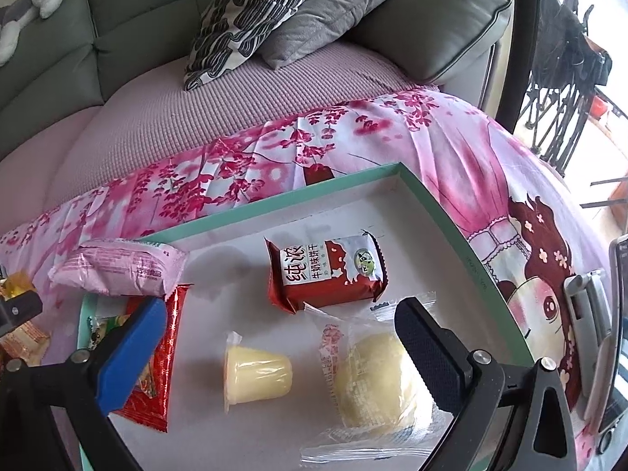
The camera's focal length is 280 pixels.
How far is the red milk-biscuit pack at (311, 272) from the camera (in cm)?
18.3
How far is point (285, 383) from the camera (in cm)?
13.2
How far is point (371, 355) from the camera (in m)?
0.113
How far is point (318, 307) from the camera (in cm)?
17.5
